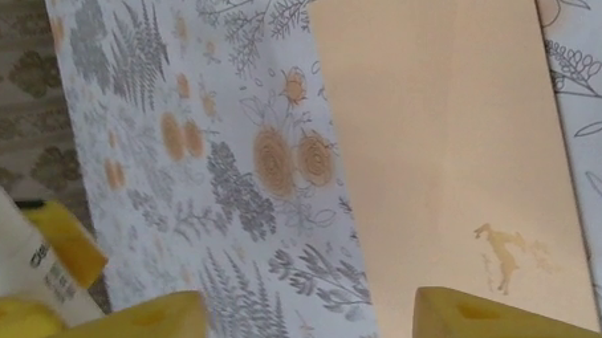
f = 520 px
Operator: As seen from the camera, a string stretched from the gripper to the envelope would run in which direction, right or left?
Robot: right
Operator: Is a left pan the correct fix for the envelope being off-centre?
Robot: no
